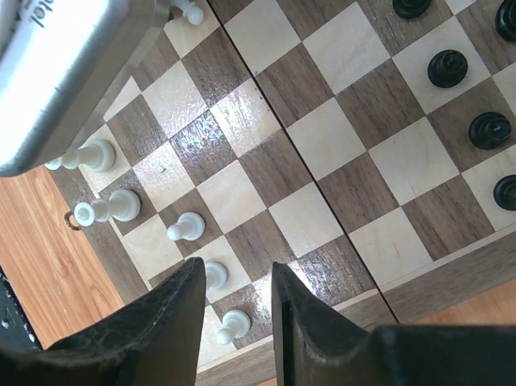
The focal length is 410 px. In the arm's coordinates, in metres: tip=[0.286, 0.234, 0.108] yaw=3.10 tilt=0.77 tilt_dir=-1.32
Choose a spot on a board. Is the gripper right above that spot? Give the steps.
Board: at (282, 129)
Where the gripper would land: (278, 236)
Error right in the picture ≈ 0.003 m
Error up in the picture ≈ 0.055 m
Picture right, in the arm's axes = (cos(yaw), sin(yaw)) = (cos(3.10), sin(3.10)) = (-0.999, 0.042)
Picture up, in the arm's axes = (-sin(yaw), cos(yaw)) = (-0.042, -0.999)
Move = error right · picture right + error up · picture up = 0.003 · (-0.999, 0.042) + 0.055 · (-0.042, -0.999) = (-0.005, -0.055) m
Goal = tip + move = (0.286, 0.234) + (-0.005, -0.055) = (0.281, 0.179) m
Distance to move = √((-0.005)² + (-0.055)²) = 0.055 m
Lined up (within 0.02 m)? 0.055 ≥ 0.02, so no
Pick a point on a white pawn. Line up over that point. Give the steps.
White pawn: at (119, 208)
Where the gripper would land: (278, 236)
Error right in the picture ≈ -0.090 m
Error up in the picture ≈ 0.014 m
Picture right, in the arm's axes = (cos(yaw), sin(yaw)) = (cos(3.10), sin(3.10)) = (-0.999, 0.042)
Picture up, in the arm's axes = (-sin(yaw), cos(yaw)) = (-0.042, -0.999)
Move = error right · picture right + error up · picture up = -0.090 · (-0.999, 0.042) + 0.014 · (-0.042, -0.999) = (0.089, -0.018) m
Goal = tip + move = (0.286, 0.234) + (0.089, -0.018) = (0.375, 0.216) m
Distance to move = √(0.089² + (-0.018)²) = 0.091 m
Lined up before moving (within 0.02 m)? 0.091 ≥ 0.02, so no
